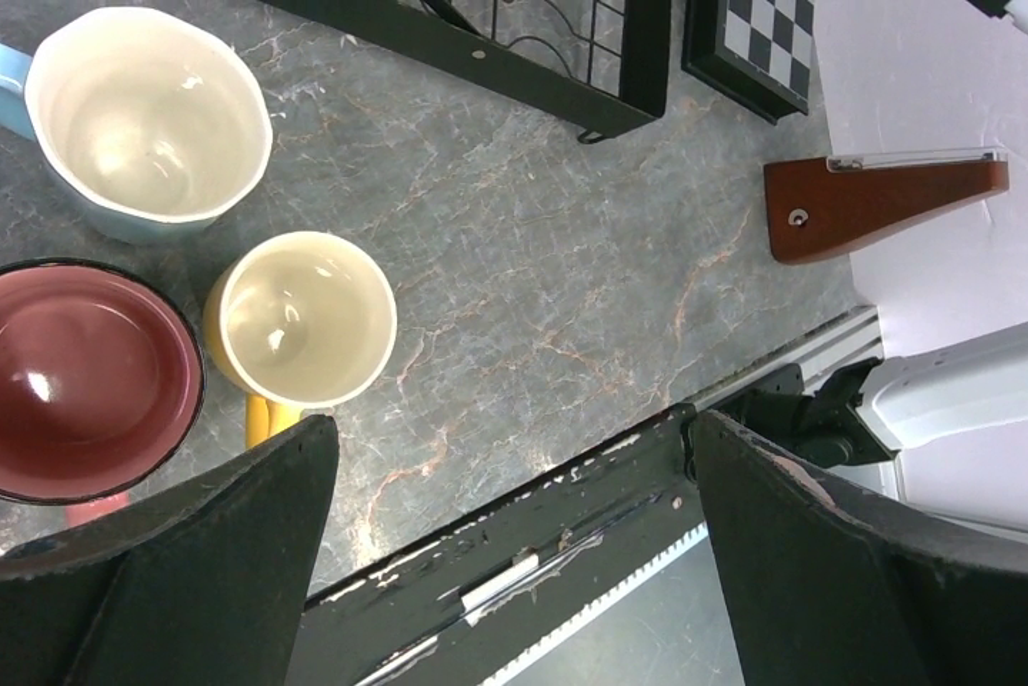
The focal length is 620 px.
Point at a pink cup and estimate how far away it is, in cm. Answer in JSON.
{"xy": [54, 368], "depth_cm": 30.0}
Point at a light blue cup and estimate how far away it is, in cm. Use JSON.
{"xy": [134, 96], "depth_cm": 29.2}
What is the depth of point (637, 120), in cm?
45.6
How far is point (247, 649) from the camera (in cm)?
9.9
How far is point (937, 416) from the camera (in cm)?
45.8
